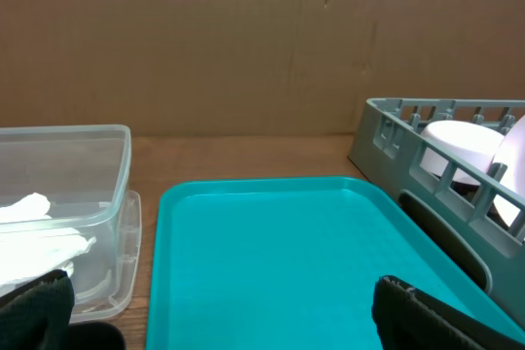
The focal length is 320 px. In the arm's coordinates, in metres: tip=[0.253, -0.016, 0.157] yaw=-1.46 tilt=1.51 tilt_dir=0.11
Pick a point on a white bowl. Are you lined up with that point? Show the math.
White bowl: at (471, 140)
Spot straight below the gripper: below the picture
Offset right in the picture ≈ 0.315 m
Offset up in the picture ≈ 0.300 m
Picture right, in the arm's axes = (cos(yaw), sin(yaw)) = (cos(-1.46), sin(-1.46)) = (0.111, -0.994)
Picture up, in the arm's axes = (-sin(yaw), cos(yaw)) = (0.994, 0.111)
Move = offset right × picture right + offset up × picture up = 0.315 × (0.111, -0.994) + 0.300 × (0.994, 0.111) = (0.333, -0.280) m
Target = tip + move = (0.253, -0.016) + (0.333, -0.280) = (0.586, -0.296) m
Distance to move = √(0.333² + (-0.280)²) = 0.435 m
Lined up (within 0.02 m)? 0.435 ≥ 0.02, so no
